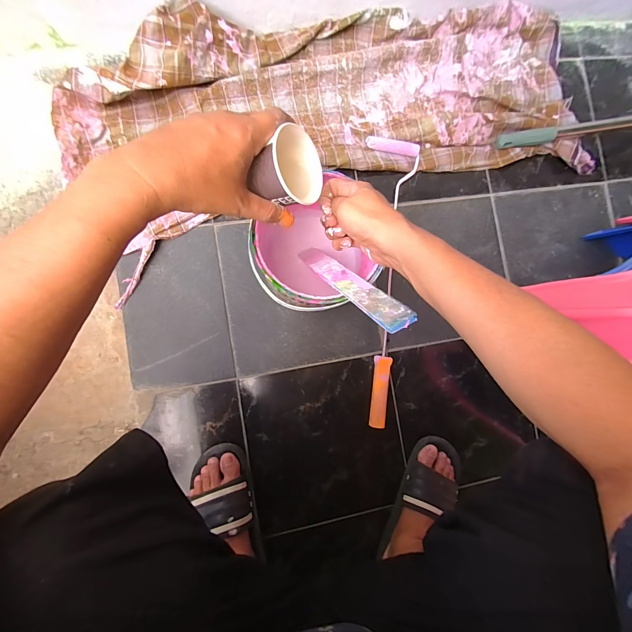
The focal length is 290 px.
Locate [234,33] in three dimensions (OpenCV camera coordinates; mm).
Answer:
(-147, -509, 532)

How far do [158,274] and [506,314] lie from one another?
0.548m

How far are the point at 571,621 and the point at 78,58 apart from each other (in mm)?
1020

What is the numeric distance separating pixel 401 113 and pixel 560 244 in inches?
18.05

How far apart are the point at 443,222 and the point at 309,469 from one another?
570 mm

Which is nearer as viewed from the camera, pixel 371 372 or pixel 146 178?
pixel 146 178

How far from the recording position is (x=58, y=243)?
0.189m

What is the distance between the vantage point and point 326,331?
0.586 meters

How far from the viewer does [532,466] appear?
27.3 cm

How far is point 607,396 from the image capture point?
19.0 centimetres

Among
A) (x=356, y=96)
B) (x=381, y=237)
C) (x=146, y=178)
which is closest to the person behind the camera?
(x=146, y=178)

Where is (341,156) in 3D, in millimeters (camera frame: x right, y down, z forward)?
(51, -313, 579)

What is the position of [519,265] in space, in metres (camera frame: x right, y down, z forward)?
(0.447, -0.110, 0.646)

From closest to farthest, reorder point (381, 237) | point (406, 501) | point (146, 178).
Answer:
point (146, 178) < point (381, 237) < point (406, 501)

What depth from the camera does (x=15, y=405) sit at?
0.204 metres

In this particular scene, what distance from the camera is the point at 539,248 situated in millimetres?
650

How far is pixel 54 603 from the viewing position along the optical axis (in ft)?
0.559

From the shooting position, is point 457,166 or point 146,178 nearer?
point 146,178

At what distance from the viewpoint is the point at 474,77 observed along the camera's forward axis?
2.117 ft

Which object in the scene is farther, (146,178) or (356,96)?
(356,96)

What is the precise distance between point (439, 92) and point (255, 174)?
0.594m

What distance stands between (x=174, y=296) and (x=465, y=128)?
0.679 meters

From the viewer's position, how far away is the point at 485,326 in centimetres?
24.5
